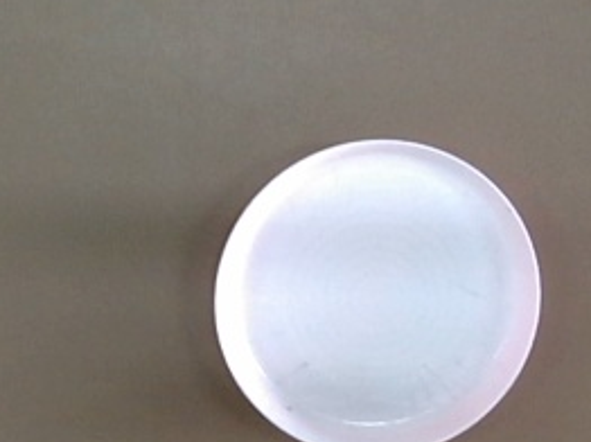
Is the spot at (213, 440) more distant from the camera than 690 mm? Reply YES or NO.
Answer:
NO
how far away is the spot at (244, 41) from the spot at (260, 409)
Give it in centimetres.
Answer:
20.3 cm
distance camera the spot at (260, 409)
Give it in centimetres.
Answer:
49.8 cm
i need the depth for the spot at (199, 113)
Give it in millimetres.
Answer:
488 mm
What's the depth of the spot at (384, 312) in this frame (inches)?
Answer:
20.0 in
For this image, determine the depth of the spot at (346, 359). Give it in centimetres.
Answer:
51.1 cm
